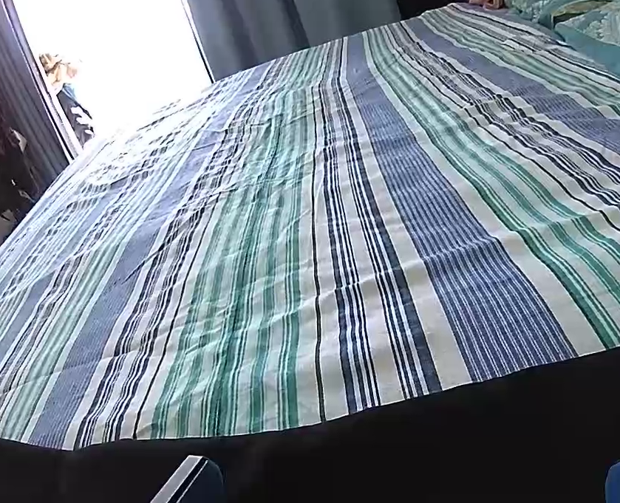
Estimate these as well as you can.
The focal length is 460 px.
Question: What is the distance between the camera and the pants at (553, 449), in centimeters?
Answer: 14.2 centimeters

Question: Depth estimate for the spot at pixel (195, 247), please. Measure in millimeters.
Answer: 456 millimeters

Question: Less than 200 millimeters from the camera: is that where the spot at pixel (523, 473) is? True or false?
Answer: true

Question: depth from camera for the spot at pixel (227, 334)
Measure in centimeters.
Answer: 30.8 centimeters

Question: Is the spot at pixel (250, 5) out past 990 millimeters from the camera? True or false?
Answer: true

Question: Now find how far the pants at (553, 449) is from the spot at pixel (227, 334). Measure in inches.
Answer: 8.8 inches

